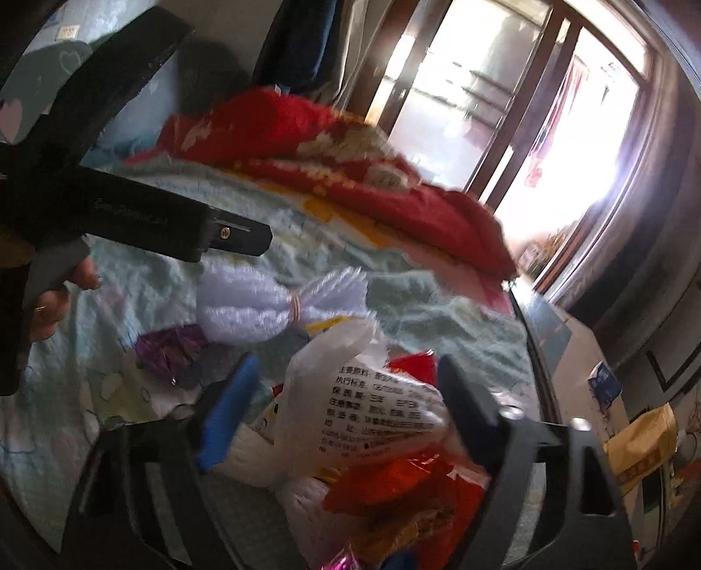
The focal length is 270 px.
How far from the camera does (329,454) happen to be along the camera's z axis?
3.88 inches

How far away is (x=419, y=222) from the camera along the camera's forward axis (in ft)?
1.491

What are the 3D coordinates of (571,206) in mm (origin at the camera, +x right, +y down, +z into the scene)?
(2068, -761, 1763)

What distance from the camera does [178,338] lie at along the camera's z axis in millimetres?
161

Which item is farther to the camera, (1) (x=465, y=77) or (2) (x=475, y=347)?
(1) (x=465, y=77)

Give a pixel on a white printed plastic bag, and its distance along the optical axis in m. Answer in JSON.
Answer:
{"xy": [362, 408], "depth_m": 0.101}

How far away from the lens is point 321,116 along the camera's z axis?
501 millimetres

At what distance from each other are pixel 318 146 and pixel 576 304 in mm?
1770

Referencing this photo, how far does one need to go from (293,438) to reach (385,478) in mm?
44

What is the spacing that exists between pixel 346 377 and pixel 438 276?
0.326m

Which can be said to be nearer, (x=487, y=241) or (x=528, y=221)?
(x=487, y=241)

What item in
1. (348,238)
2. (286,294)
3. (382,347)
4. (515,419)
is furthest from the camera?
(348,238)

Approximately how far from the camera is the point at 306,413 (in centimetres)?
10.4

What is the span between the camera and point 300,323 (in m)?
0.190

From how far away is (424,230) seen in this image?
17.92 inches

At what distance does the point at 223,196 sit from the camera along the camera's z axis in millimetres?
352

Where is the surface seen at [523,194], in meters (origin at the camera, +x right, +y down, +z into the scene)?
(1.559, -0.836, 1.917)

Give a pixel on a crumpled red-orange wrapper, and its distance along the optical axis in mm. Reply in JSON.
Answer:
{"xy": [394, 486], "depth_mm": 89}

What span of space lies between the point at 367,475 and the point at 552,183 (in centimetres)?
260.1
